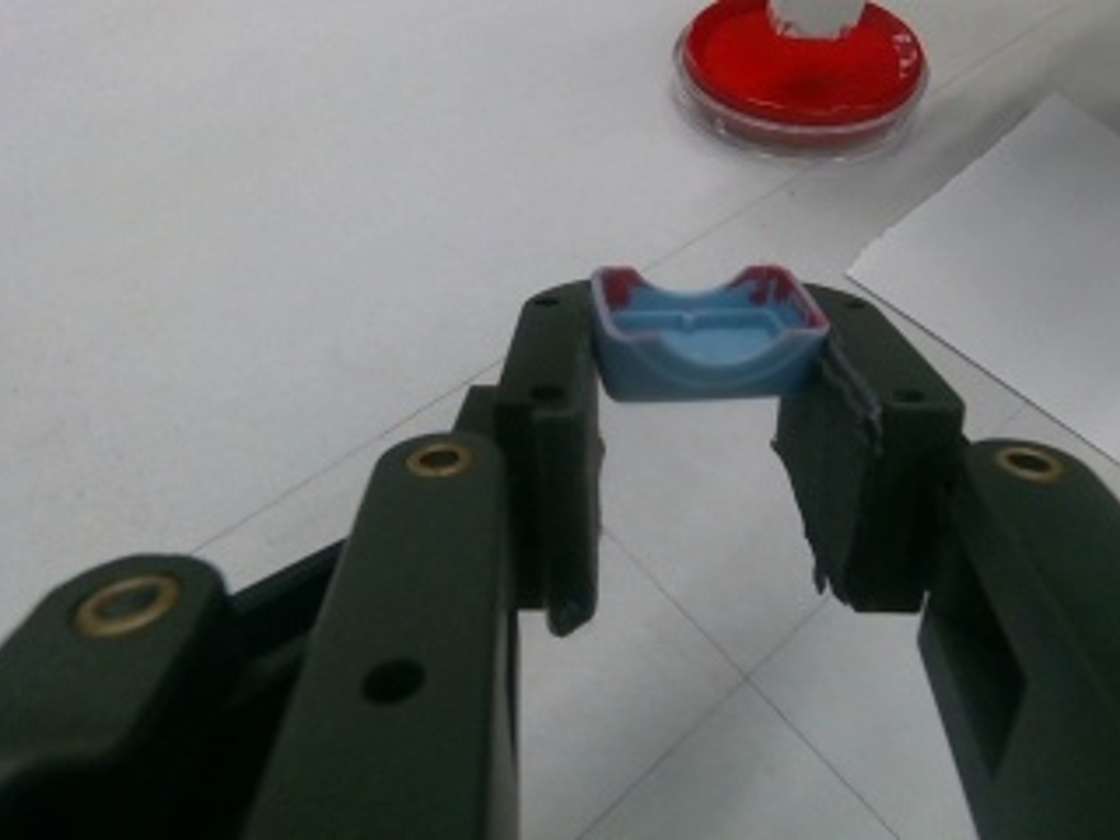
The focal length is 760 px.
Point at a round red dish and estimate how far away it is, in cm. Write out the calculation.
Position in the image: (785, 92)
Endpoints: (680, 70), (925, 78)
Size in pixels = √((925 − 680)² + (78 − 70)²) = 245 px
Real size ≈ 7.5 cm
Depth = focal length × real size / size in pixels = 760 × 7.5 / 245 = 23.3 cm
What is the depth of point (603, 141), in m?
0.235
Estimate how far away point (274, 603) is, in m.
0.073
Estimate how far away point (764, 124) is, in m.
0.222
